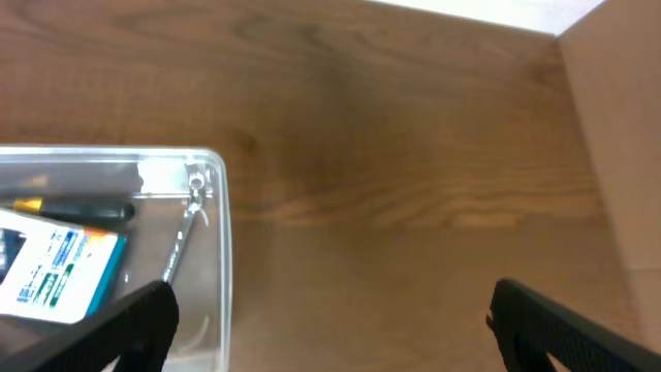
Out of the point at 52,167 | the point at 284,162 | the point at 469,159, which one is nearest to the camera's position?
the point at 52,167

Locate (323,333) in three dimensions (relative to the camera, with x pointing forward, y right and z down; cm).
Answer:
(35.3, -0.4, 15.7)

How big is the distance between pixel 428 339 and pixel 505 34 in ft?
1.679

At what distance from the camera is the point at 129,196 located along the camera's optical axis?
13.58 inches

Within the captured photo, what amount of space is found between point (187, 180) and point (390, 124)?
0.883ft

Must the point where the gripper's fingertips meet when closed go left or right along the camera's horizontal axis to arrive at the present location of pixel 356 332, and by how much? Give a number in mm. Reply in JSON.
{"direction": "right", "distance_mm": 32}

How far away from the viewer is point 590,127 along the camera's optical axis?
21.15 inches

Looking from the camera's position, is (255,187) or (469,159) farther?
(469,159)

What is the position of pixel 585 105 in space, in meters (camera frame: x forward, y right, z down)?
(0.547, 0.425, -0.130)

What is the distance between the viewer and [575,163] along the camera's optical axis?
520mm

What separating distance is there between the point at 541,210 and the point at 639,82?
235 millimetres

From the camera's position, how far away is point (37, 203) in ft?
1.021

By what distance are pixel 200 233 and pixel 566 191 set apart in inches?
20.24

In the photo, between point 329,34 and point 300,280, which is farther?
point 329,34

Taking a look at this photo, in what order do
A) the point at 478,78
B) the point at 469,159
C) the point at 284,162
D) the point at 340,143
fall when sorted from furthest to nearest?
the point at 478,78, the point at 469,159, the point at 340,143, the point at 284,162

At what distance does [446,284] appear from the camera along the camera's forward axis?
1.327 ft

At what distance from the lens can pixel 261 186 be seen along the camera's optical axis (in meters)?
0.386

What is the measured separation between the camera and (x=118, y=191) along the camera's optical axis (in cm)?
33.1

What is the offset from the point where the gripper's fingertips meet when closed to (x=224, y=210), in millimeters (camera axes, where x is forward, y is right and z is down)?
(180, -84, -14)

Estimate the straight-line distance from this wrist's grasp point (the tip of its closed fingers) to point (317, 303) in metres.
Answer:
0.282

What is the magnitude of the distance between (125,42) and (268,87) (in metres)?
0.175

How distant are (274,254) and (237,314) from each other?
0.231ft

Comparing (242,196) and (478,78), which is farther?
(478,78)

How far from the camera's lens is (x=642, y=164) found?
0.469 meters

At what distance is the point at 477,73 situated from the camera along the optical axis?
52.6cm

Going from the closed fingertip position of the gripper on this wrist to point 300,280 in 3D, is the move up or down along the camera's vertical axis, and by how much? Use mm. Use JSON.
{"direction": "down", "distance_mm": 69}

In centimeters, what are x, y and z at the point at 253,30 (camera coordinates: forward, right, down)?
(44.7, -9.9, -20.6)
